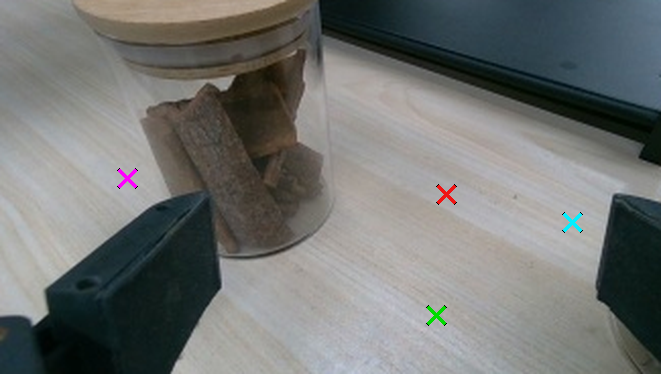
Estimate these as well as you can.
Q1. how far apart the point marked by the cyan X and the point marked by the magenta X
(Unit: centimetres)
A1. 18.8 cm.

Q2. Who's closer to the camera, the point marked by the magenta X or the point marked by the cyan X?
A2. The point marked by the cyan X.

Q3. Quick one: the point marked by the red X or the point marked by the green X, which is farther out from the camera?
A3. The point marked by the red X.

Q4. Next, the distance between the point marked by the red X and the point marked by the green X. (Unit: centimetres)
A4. 5.8 cm.

